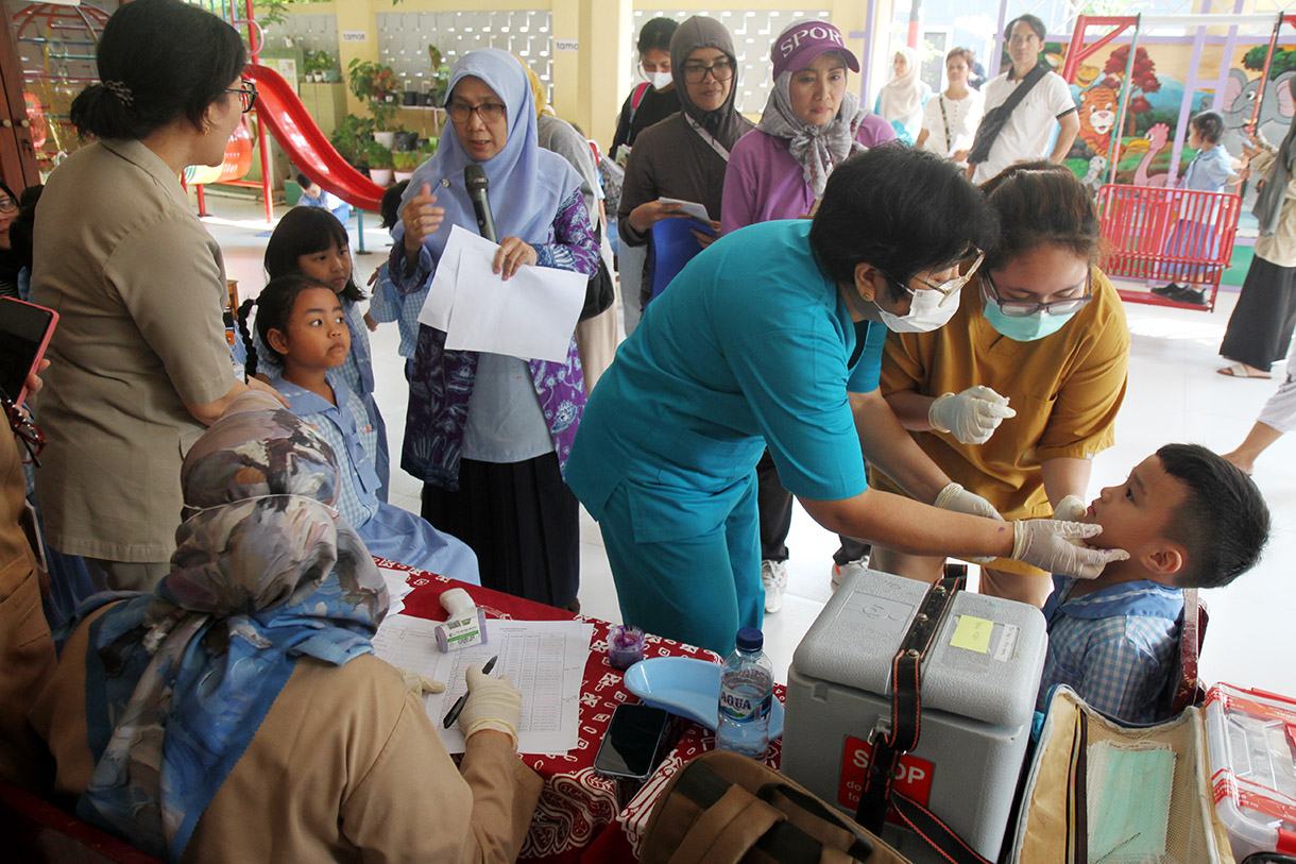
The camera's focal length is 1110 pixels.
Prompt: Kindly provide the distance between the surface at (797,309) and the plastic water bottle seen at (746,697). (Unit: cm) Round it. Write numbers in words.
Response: Fifty centimetres

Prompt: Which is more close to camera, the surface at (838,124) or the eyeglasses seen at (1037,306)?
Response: The eyeglasses seen at (1037,306)

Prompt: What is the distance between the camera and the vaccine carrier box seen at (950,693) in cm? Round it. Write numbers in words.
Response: One hundred thirteen centimetres

